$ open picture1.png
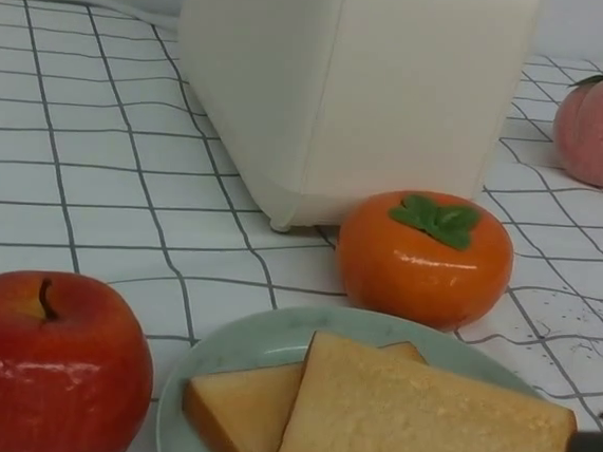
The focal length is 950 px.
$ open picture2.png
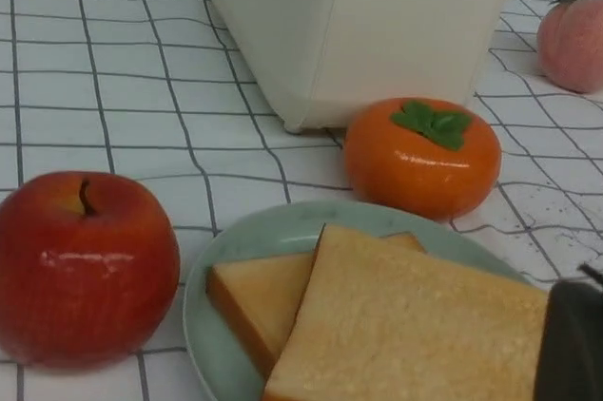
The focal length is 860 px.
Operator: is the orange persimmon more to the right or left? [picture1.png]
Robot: right
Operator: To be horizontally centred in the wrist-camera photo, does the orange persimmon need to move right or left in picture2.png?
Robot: left
